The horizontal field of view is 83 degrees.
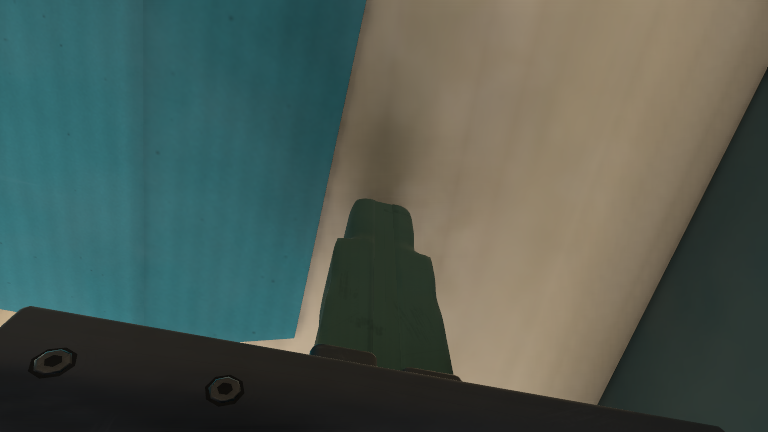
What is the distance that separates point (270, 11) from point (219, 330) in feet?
0.44

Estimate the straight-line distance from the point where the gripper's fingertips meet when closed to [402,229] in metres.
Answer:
0.02

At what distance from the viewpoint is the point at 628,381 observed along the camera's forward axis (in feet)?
0.64

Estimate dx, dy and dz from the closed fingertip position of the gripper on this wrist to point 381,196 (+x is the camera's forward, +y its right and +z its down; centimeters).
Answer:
(1.1, 0.2, -1.1)

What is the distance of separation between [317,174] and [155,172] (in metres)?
0.06

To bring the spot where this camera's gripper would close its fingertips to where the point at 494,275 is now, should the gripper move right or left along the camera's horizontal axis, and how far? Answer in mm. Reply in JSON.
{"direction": "right", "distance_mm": 49}

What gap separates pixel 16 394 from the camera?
49 mm

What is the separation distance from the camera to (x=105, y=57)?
0.14 metres

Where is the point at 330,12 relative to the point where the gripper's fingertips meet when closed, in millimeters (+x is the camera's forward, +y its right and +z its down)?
(-21, -14, -66)

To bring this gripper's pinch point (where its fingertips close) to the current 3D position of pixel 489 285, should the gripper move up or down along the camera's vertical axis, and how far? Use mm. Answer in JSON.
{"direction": "down", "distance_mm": 26}

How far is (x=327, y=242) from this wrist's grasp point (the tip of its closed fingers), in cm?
3.0

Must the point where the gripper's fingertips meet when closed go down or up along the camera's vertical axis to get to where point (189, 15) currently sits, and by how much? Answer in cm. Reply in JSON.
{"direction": "up", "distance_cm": 6.5}

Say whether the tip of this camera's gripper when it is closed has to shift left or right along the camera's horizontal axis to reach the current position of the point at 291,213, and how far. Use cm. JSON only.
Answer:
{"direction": "left", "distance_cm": 3.2}

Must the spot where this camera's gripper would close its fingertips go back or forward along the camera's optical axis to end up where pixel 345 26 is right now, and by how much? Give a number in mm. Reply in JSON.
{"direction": "back", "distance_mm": 19}

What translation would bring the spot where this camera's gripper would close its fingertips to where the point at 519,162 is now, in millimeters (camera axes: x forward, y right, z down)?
(5, 52, -23)

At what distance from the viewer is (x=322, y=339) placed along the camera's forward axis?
8.5 centimetres

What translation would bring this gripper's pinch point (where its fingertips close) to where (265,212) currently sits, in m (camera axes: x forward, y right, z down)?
(0.011, -0.042, -0.005)

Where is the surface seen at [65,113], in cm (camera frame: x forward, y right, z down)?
(14.5, -10.7, -3.4)

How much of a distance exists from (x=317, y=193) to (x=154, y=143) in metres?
0.06

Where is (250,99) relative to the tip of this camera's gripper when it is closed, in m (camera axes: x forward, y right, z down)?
(-0.009, -0.042, -0.042)
